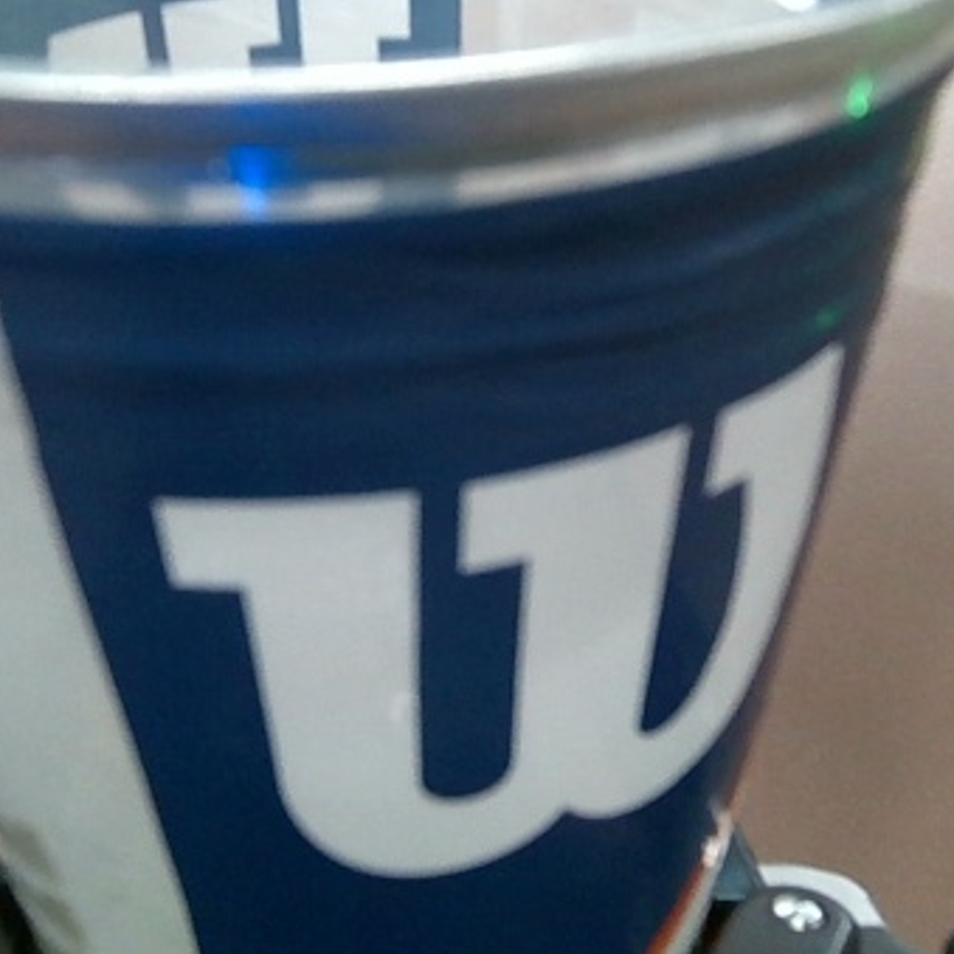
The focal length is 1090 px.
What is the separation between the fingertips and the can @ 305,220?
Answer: 129 millimetres away.
